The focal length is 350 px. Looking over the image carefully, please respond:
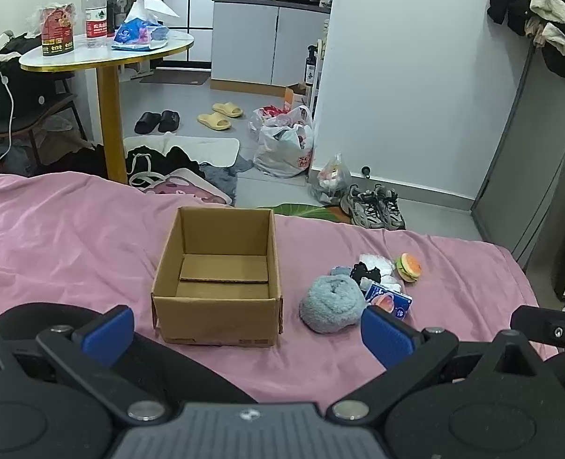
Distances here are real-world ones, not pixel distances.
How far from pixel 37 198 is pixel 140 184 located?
0.77 m

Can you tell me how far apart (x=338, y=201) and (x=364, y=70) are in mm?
598

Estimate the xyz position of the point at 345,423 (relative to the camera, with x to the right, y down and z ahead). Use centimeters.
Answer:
(1.3, 3.7, 5.9)

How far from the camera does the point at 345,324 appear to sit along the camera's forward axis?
476mm

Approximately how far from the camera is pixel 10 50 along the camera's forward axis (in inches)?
35.85

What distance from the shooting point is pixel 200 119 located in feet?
6.74

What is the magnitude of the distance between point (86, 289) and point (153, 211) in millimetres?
215

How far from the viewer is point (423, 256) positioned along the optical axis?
0.65 metres

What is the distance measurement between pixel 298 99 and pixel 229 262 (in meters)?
1.57

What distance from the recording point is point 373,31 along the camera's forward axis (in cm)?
125.8

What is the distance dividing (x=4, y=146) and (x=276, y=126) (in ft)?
3.98

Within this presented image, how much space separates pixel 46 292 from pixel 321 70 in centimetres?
151.0

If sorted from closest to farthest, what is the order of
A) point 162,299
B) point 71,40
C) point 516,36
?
point 162,299 → point 71,40 → point 516,36

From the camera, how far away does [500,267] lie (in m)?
0.64

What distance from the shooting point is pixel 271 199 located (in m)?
1.55

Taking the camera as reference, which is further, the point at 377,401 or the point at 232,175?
the point at 232,175

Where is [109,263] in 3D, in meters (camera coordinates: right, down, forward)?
(-0.293, 0.059, 0.542)

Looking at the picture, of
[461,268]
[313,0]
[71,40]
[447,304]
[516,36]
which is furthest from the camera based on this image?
[313,0]

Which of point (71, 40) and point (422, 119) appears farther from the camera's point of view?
point (422, 119)

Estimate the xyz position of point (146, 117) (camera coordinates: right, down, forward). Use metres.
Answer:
(-0.802, -0.671, 1.891)

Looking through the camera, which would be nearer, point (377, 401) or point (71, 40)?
point (377, 401)

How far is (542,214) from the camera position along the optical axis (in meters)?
1.12

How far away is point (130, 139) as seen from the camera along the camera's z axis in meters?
1.79
